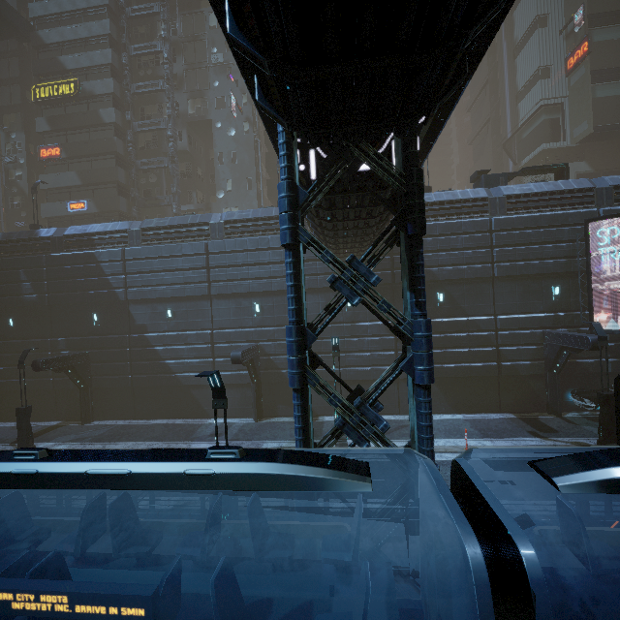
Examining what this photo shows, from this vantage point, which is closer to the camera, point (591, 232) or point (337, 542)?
point (337, 542)

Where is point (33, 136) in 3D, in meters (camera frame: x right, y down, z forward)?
(-31.59, -19.86, 35.41)

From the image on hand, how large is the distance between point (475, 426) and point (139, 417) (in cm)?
2145

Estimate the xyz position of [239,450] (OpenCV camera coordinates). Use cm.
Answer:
(-88, 176, 387)

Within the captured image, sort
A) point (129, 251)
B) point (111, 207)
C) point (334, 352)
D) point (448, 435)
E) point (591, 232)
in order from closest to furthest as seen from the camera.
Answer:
point (334, 352)
point (448, 435)
point (591, 232)
point (129, 251)
point (111, 207)

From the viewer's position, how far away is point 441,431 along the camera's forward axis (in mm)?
16766

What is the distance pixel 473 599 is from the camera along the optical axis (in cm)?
272

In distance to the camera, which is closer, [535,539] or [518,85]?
[535,539]

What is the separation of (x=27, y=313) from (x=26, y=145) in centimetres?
2481

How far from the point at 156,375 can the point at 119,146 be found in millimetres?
25652

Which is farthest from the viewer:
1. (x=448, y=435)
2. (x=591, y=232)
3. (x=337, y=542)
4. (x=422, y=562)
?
(x=591, y=232)

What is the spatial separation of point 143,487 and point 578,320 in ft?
75.7

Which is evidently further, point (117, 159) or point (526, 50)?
point (526, 50)

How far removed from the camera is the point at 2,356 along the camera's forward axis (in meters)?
22.5

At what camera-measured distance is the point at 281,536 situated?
4656 millimetres

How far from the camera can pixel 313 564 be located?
4.50 m

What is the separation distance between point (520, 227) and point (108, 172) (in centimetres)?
3699

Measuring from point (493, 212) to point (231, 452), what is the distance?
69.2ft

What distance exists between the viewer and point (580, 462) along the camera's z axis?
3.48 metres

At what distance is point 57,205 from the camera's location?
32406 millimetres

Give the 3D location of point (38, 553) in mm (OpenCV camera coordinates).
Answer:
(-4393, 3939, 5012)

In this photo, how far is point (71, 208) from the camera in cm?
3212

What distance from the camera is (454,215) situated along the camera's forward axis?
19.5 meters
